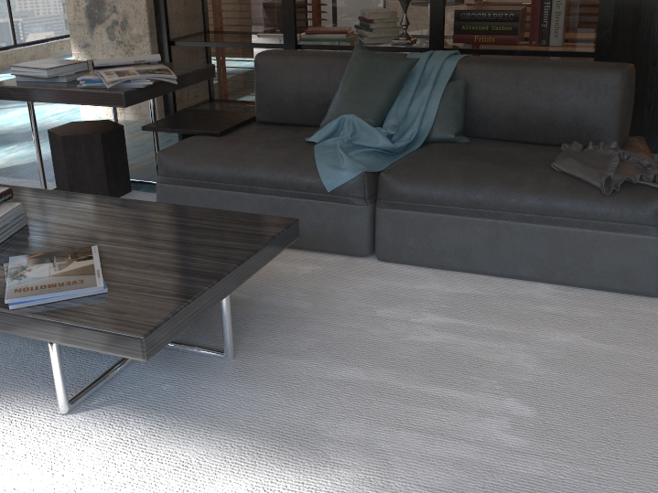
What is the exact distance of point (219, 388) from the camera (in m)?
2.29

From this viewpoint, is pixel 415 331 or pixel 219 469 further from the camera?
pixel 415 331

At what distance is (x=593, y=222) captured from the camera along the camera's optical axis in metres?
2.78

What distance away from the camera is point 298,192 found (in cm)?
319

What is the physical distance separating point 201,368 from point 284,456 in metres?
0.50

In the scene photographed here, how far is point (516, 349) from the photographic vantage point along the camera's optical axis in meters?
2.47

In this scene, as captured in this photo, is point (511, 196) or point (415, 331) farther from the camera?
point (511, 196)

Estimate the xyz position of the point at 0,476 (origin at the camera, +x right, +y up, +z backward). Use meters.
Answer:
(-0.79, -0.56, -1.94)

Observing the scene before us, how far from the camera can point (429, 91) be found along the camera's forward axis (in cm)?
333

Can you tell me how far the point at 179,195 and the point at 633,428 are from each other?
2.06 metres

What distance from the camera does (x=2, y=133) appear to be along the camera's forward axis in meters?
5.39

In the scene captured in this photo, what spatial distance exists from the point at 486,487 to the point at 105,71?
8.62 ft

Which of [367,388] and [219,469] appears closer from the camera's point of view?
[219,469]

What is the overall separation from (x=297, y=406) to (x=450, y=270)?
1.05 meters

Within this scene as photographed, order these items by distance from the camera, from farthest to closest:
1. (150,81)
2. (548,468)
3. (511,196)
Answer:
1. (150,81)
2. (511,196)
3. (548,468)

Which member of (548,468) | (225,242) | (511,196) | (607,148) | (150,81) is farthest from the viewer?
(150,81)

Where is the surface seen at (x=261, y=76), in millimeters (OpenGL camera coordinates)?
(-312, 783, -3736)

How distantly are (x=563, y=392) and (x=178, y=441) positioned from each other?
1.05 metres

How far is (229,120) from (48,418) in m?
1.96

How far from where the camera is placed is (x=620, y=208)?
2.74m

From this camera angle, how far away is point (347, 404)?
2.21 metres

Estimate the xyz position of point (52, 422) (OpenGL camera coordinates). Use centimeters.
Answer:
(-74, -47, -215)

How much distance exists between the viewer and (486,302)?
2.78 meters
